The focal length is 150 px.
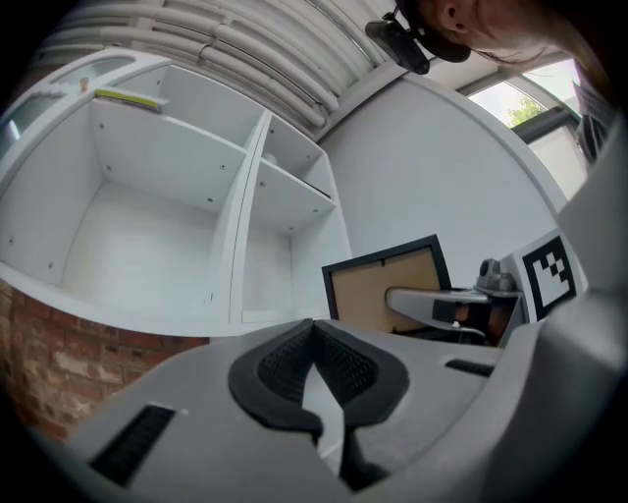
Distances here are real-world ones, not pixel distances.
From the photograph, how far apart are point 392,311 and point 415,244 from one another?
0.268ft

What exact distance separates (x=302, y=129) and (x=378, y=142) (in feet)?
1.952

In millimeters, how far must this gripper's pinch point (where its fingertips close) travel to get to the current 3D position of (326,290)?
93

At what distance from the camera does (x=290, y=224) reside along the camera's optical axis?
508 millimetres

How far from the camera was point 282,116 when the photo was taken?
0.864 metres

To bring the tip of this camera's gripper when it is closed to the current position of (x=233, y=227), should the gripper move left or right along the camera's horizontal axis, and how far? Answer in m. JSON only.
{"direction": "left", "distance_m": 0.121}

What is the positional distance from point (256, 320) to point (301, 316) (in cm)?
7.4

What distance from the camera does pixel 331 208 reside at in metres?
0.450

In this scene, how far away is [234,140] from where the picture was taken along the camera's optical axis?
1.497 feet

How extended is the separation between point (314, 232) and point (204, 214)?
349 mm

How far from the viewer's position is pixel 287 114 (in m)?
0.867

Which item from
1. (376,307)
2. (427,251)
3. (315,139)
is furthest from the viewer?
(315,139)

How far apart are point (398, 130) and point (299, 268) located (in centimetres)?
100.1

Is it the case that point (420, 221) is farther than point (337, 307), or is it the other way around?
point (420, 221)

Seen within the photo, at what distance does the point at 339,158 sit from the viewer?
1023 millimetres

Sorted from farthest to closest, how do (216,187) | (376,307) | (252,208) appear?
(252,208) > (216,187) > (376,307)

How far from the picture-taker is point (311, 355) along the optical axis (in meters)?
0.096

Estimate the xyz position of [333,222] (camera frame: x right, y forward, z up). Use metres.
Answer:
(0.060, 0.438, 0.083)

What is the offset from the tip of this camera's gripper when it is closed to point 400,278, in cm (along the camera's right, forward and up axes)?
(9.1, 4.2, 2.1)

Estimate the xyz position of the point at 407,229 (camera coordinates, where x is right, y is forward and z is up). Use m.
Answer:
(0.417, 0.586, 0.091)

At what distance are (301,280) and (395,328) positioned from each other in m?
0.366

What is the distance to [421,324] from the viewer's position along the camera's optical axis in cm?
12.8

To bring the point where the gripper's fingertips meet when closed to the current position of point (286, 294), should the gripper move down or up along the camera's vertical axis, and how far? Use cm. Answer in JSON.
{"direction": "down", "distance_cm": 9.9}

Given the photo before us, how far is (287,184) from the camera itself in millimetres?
346

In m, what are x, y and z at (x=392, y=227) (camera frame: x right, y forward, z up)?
(0.373, 0.640, 0.106)

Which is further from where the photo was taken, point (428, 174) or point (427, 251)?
point (428, 174)

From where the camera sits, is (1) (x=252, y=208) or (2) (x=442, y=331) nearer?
(2) (x=442, y=331)
